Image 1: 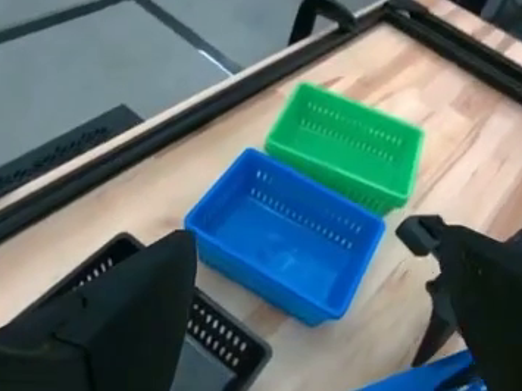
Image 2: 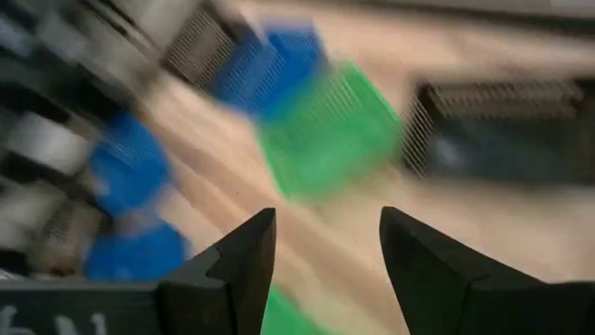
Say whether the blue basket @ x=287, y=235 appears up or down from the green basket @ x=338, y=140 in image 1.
down
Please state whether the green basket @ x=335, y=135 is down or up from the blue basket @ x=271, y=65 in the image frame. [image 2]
down
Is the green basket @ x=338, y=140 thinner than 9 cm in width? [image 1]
nope
